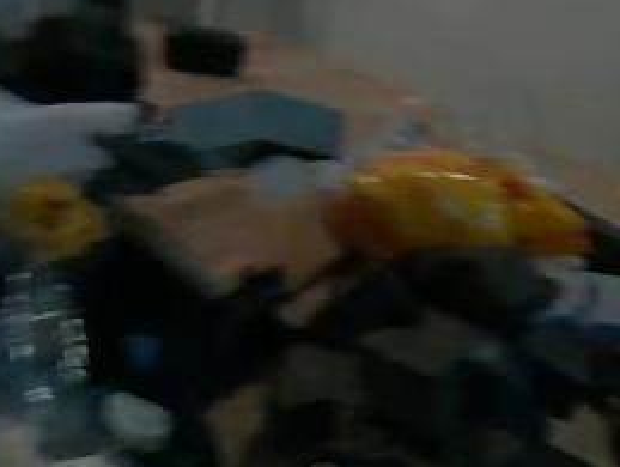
> Need depth of the surface at column 259, row 231 from the camera.
0.332 metres
> How far does the camera sit from the surface at column 116, row 228?
0.302 metres
> Report the depth value at the surface at column 216, row 283.
0.296 metres
